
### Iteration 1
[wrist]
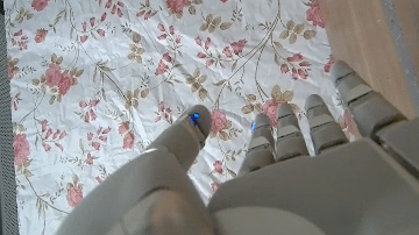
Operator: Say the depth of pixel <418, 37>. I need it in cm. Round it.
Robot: 19 cm

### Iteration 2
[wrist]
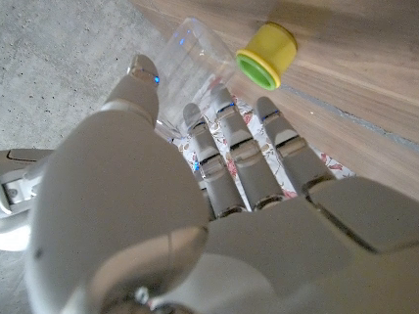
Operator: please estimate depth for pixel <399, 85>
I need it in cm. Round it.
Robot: 18 cm
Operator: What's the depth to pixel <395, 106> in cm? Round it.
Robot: 20 cm

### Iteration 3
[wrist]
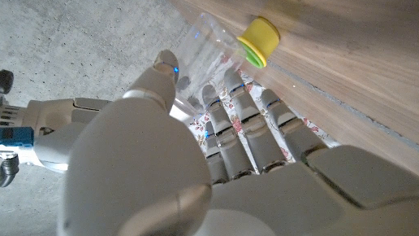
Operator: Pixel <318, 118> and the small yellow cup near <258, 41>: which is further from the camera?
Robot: Pixel <318, 118>
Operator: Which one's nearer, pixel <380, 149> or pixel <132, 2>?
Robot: Pixel <380, 149>
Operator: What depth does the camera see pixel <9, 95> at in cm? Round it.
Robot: 62 cm
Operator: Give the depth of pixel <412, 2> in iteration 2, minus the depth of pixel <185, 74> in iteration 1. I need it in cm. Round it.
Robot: -46 cm
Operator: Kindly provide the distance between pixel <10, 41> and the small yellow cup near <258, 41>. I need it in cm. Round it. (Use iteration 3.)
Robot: 76 cm

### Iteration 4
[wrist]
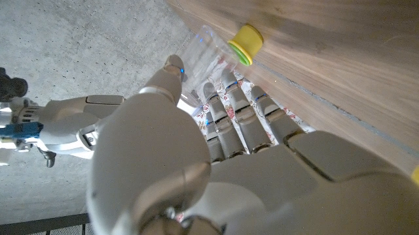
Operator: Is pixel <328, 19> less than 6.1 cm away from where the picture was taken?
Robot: No
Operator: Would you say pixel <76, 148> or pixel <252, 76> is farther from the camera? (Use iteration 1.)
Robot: Pixel <76, 148>
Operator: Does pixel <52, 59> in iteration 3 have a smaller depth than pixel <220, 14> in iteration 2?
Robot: No

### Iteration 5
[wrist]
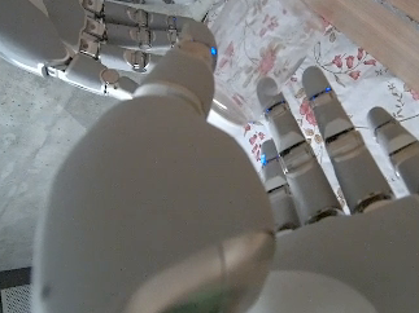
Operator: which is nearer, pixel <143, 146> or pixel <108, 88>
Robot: Pixel <143, 146>
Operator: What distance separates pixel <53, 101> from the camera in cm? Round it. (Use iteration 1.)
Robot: 70 cm
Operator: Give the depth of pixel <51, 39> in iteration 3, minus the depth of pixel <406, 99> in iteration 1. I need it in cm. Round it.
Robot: 37 cm
